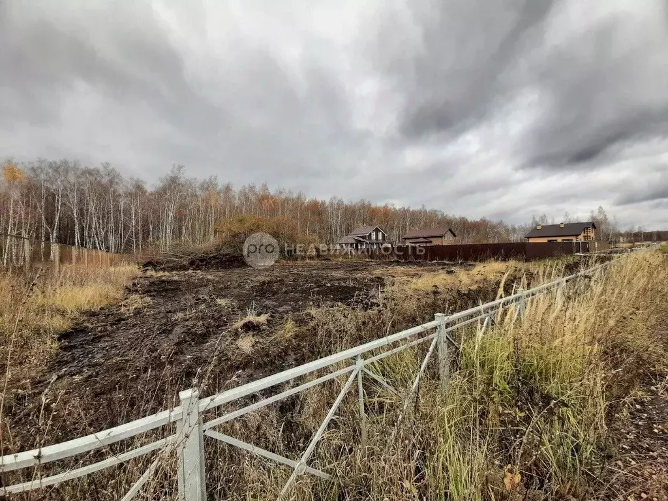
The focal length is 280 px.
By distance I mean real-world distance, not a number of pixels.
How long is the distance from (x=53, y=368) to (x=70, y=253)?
935cm

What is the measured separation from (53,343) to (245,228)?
18612 mm

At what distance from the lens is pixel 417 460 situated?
1.56 m

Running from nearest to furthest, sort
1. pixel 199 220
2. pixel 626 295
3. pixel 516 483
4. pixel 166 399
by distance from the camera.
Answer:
pixel 516 483, pixel 166 399, pixel 626 295, pixel 199 220

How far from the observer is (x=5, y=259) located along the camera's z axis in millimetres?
6961

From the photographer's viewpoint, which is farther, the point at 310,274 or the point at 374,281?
the point at 310,274

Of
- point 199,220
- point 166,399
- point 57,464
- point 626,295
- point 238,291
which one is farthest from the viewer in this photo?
point 199,220

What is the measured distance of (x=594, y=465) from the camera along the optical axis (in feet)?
4.90

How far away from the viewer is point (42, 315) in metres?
5.16

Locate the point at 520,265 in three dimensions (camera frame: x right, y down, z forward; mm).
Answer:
(7729, 609, 11555)

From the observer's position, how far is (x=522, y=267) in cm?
929

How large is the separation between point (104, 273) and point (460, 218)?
248 ft

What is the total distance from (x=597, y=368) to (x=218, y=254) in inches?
838

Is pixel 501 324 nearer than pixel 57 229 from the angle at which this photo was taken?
Yes

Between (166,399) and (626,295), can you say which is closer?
(166,399)

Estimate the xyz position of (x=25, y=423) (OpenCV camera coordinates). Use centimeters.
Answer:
(-271, 152, 244)

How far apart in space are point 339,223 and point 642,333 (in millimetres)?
46691

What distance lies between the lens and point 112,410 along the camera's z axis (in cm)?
232

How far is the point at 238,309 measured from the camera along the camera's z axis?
21.7 feet

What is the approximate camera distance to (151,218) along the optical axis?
34.4 meters

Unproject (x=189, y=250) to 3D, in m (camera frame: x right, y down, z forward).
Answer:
(-11.04, 0.02, 21.27)

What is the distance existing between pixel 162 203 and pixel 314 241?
2140cm

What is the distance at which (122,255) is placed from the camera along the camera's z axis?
18.0m
